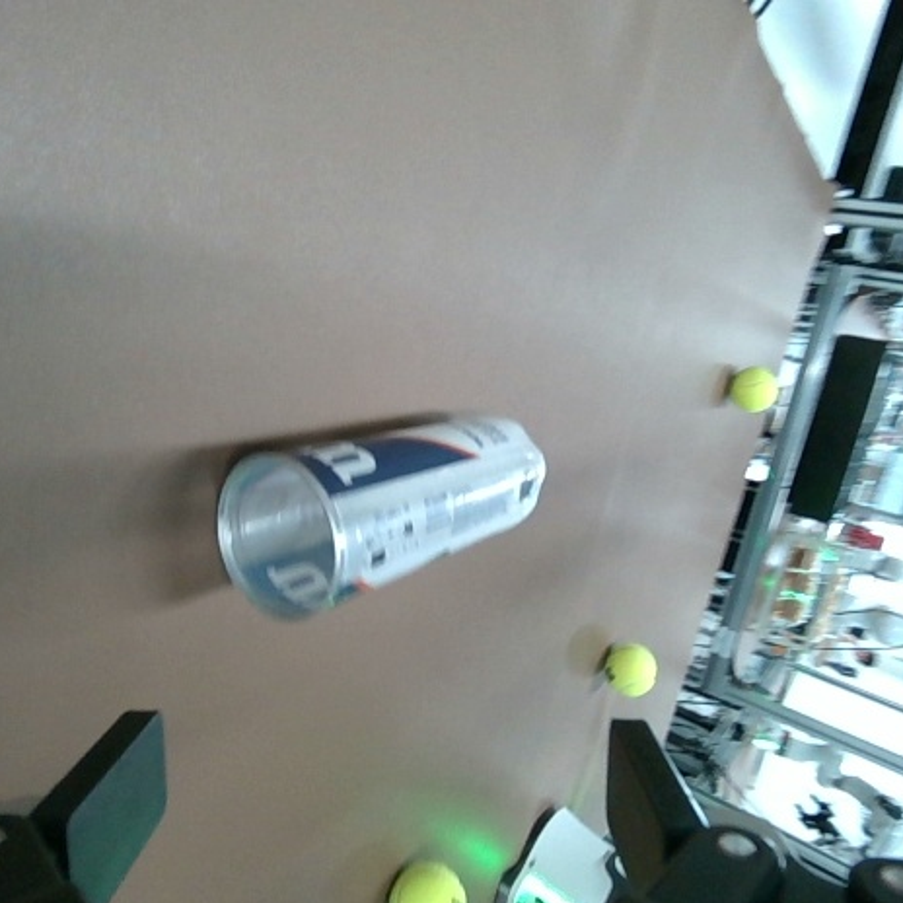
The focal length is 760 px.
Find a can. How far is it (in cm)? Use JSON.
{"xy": [322, 524], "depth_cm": 33.1}
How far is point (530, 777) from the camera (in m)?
0.88
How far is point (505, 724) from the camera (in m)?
0.76
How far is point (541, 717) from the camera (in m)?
0.85
